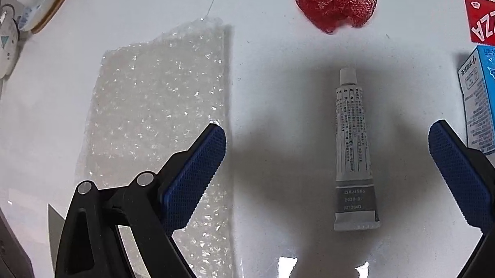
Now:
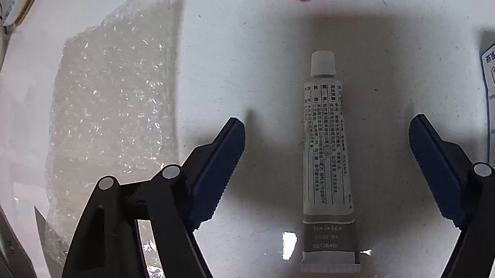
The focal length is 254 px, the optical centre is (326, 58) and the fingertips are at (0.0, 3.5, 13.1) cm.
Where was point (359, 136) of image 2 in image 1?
[374, 125]
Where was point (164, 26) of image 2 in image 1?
[221, 47]
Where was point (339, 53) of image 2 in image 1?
[357, 70]
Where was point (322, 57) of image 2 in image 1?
[348, 71]
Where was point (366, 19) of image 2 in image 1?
[374, 47]
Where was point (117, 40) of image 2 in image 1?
[173, 54]
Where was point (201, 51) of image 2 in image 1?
[251, 68]
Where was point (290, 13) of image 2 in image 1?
[321, 43]
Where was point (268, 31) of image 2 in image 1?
[305, 54]
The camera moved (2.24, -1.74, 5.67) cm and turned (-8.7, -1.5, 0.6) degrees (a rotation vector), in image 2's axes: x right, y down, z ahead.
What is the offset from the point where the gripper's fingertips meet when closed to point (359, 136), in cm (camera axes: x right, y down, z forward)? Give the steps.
In image 1: (374, 125)
Lens distortion: small
With the camera's turn undone = (374, 125) rotated by (8.7, 1.5, -0.6) degrees = (380, 85)
Shift in y = 85 - 136 = -51 px
Pixels from centre = 85 - 58 = 27 px
Depth = (focal length · move down - pixels from centre · move ahead) / shift = (254 · (-1.74) - 27 · 5.67) / (-51) = (-441.96 - 153.09) / (-51) = -595.05 / (-51) = 11.7 cm
Right of the camera ≈ 1.6 cm
Down from the camera ≈ 3.8 cm
Offset = (right, down, depth) - fingertips = (1.6, 3.8, 11.7) - (0.0, 3.5, 13.1) = (1.6, 0.3, -1.4) cm
If I closed now, would that point be between the fingertips? yes
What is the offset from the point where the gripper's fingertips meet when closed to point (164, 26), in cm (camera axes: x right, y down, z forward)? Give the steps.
In image 1: (221, 47)
Lens distortion: too large to triangulate
Depth by eye ≈ 15.4 cm
Right of the camera ≈ -11.6 cm
Down from the camera ≈ -2.3 cm
Offset = (right, down, depth) - fingertips = (-11.6, -2.3, 15.4) - (0.0, 3.5, 13.1) = (-11.6, -5.8, 2.3) cm
If I closed now, would that point be between the fingertips? no
